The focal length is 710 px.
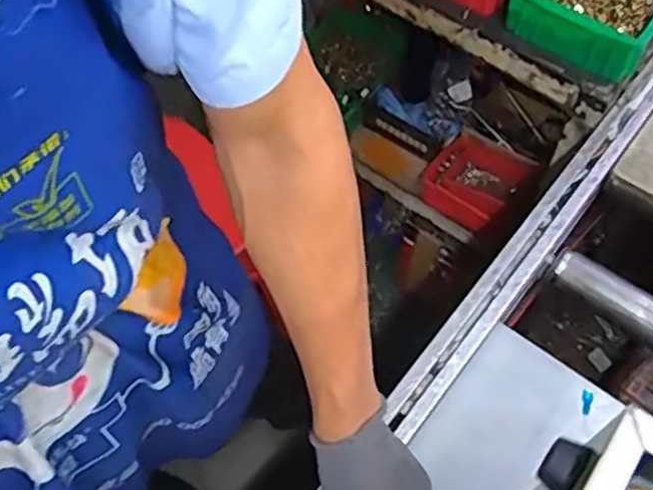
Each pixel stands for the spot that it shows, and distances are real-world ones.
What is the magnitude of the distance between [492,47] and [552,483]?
2.164 feet

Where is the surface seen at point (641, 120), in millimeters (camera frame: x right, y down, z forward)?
(381, -149, 835)

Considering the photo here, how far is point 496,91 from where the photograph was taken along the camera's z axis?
4.239ft

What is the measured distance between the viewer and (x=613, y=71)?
832 mm

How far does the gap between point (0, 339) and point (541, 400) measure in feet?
1.612

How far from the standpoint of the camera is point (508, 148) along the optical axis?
3.951ft

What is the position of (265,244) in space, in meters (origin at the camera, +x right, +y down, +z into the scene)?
(-0.037, 0.000, 0.449)

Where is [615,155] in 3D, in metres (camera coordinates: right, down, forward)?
(0.346, -0.106, 0.827)

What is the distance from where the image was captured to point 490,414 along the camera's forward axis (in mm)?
667

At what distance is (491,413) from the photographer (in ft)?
2.188

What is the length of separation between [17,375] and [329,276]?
184 mm

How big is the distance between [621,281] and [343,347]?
39.5 centimetres

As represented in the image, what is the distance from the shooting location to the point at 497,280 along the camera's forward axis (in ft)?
2.399

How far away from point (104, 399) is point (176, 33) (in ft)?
0.939

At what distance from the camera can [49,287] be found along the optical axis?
0.355 m

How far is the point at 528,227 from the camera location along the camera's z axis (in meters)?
0.765

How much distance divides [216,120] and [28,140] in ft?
0.482

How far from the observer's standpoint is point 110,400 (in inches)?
20.58
